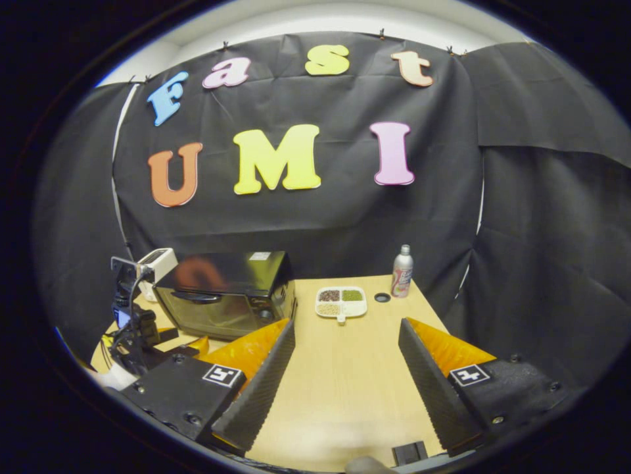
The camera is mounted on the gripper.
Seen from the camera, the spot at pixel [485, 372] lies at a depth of 4.6 cm.
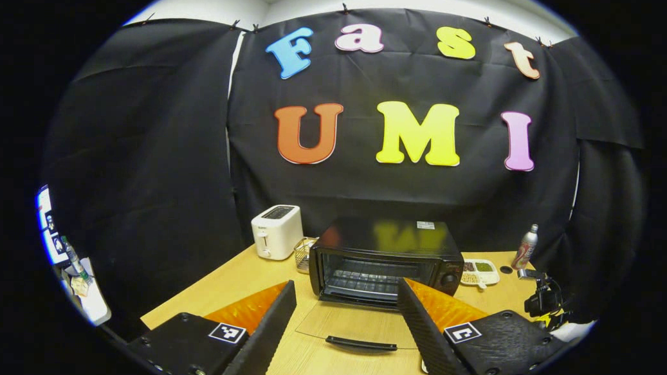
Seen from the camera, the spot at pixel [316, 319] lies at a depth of 37.2 cm.
